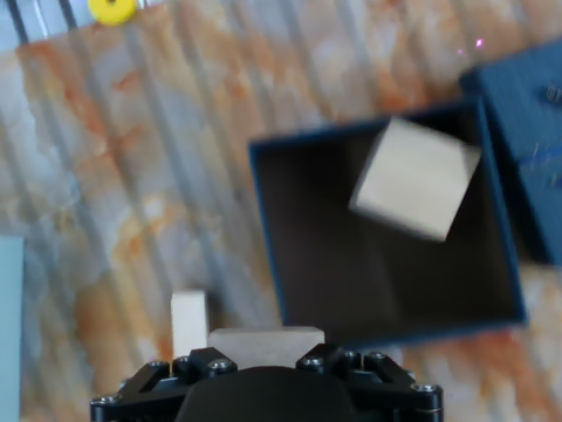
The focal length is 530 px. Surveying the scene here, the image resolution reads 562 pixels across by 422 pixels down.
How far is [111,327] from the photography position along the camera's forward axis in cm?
40.3

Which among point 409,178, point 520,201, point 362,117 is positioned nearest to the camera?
point 409,178

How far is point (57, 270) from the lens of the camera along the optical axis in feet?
1.33

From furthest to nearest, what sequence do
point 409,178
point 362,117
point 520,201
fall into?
1. point 362,117
2. point 520,201
3. point 409,178

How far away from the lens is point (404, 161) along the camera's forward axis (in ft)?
1.11

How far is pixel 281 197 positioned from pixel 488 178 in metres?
0.14

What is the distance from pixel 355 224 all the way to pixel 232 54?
0.523 feet

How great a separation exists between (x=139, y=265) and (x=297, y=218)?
0.13 meters

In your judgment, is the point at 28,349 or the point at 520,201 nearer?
the point at 520,201

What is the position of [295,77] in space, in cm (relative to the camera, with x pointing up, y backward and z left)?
(10.1, -40.3, -1.1)

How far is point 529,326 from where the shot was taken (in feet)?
1.29

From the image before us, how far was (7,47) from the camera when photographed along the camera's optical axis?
1.351 feet

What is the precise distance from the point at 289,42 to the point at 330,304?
20.0cm

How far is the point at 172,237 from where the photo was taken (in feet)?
1.32

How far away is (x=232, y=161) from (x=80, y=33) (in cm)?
15.4

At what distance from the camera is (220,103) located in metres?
0.41

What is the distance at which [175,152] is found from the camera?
0.41m

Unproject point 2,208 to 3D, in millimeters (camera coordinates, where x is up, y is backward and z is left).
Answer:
(2, -409, 216)

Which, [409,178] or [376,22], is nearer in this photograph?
[409,178]

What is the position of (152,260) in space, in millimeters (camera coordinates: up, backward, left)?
(-38, -403, 98)

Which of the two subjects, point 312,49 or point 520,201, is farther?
point 312,49

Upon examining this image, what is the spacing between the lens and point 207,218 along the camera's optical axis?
403 mm

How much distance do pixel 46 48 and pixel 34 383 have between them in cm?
25.9
